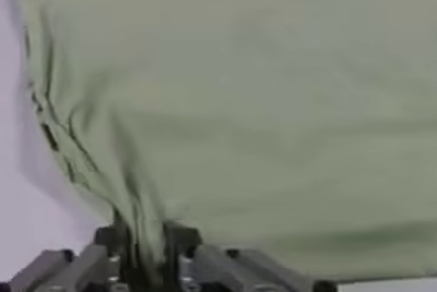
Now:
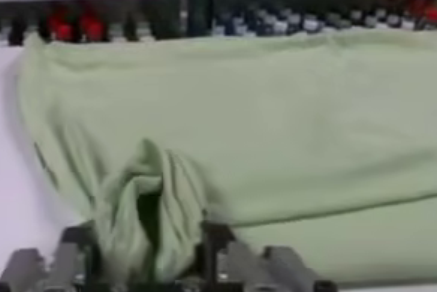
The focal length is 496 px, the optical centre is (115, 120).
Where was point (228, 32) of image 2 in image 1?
out of view
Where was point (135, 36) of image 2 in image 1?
out of view
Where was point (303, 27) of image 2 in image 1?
out of view
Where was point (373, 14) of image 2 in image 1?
out of view
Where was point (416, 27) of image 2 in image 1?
out of view
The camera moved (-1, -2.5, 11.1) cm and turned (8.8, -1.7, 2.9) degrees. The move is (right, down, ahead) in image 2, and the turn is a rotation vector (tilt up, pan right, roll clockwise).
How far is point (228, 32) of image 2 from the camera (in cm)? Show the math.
In image 1: out of view, so can't triangulate
Depth ≈ 136.6 cm
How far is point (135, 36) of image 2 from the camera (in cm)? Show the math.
In image 1: out of view, so can't triangulate
Depth ≈ 132.7 cm
